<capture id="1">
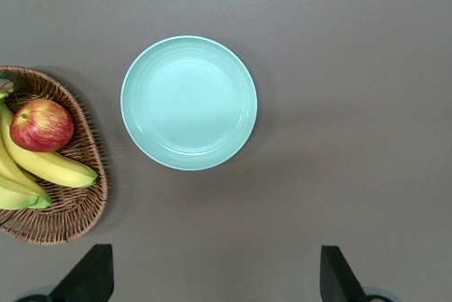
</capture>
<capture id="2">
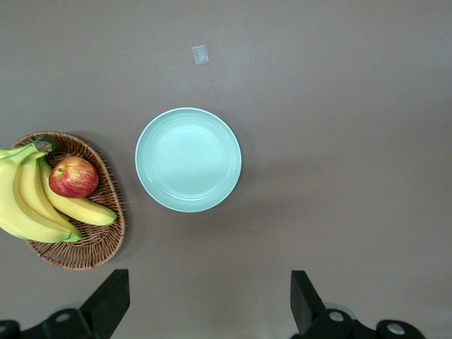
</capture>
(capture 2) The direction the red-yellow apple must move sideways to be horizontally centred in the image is right.
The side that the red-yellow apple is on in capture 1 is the left.
